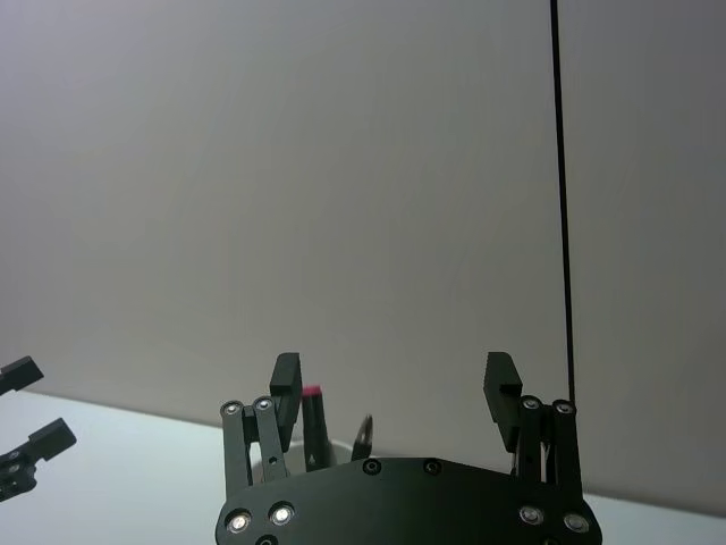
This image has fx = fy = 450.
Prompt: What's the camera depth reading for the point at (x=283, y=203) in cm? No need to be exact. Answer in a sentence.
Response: The point at (x=283, y=203) has a depth from the camera of 43 centimeters.

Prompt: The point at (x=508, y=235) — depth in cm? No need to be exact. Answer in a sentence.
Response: The estimated depth of the point at (x=508, y=235) from the camera is 35 centimeters.

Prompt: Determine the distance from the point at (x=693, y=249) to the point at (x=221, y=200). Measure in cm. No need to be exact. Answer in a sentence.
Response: The estimated distance from the point at (x=221, y=200) to the point at (x=693, y=249) is 41 centimeters.

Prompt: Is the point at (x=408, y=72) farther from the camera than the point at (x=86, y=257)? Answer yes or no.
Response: No.

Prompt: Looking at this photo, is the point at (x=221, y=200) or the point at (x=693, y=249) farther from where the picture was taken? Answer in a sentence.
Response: Of the point at (x=221, y=200) and the point at (x=693, y=249), the camera is farther from the point at (x=221, y=200).

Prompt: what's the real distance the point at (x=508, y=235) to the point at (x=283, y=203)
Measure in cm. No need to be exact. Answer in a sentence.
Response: A string stretched from the point at (x=508, y=235) to the point at (x=283, y=203) would measure 21 centimeters.

